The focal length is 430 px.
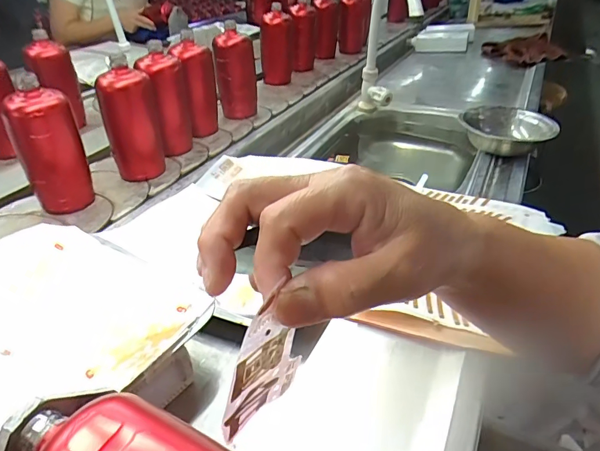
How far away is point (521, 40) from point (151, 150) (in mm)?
1341

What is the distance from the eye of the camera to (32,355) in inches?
15.27

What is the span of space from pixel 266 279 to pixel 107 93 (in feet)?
1.968

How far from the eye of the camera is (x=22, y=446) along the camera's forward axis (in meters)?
0.244

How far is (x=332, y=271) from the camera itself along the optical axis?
175 mm

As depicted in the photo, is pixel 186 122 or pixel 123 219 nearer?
pixel 123 219

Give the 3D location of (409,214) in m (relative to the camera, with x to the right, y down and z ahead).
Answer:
(0.047, -0.005, 0.183)

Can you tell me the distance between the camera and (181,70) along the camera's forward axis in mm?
782

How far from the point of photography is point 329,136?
912mm

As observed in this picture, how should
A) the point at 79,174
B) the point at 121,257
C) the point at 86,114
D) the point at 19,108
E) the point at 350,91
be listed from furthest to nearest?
the point at 350,91 → the point at 86,114 → the point at 79,174 → the point at 19,108 → the point at 121,257

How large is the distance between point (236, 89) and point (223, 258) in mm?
833

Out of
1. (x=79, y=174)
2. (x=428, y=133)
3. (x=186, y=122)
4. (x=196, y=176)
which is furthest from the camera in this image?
(x=428, y=133)

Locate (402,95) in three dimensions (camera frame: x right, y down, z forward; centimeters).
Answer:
(28.9, -36.6, 121.2)

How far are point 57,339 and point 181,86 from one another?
531 mm

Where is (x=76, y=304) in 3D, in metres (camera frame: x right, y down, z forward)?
(-0.226, 0.080, 0.435)

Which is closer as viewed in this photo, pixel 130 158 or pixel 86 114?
pixel 130 158

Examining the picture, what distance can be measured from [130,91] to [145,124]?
0.189ft

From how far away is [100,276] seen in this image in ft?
1.524

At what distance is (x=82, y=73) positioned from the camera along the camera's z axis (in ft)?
4.762

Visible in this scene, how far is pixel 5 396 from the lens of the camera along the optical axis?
35.4 cm

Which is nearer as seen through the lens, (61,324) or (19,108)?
(61,324)

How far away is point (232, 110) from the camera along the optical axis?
0.983 meters

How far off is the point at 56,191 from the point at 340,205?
59.0 centimetres
